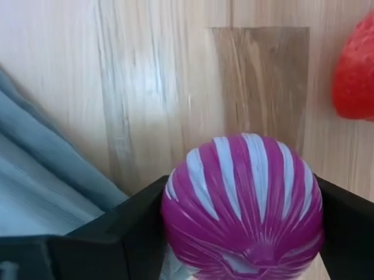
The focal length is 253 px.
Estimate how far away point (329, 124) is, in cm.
11.2
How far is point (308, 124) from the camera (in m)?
0.11
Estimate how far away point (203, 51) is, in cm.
10.5
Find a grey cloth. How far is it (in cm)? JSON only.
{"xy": [15, 179], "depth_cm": 9.4}
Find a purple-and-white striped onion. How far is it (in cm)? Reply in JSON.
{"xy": [243, 206], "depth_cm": 7.2}
